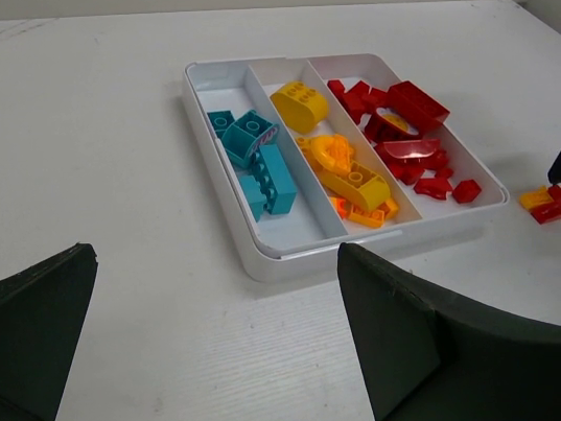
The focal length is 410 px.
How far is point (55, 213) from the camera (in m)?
0.374
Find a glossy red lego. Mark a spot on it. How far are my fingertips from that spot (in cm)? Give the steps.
Where the fingertips would meet: at (213, 252), depth ≈ 14.9 cm
Glossy red lego: at (406, 97), depth ≈ 45.1 cm
Ahead = object depth − fingertip depth = 45.1 − 14.9 = 30.2 cm
Right of the fingertips ≈ 20.3 cm
Down from the fingertips ≈ -13.8 cm
Straight-line distance = √(ahead² + right² + down²) = √(30.2² + 20.3² + (-13.8)²) = 38.9 cm
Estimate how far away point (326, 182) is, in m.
0.410
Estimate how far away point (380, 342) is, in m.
0.110
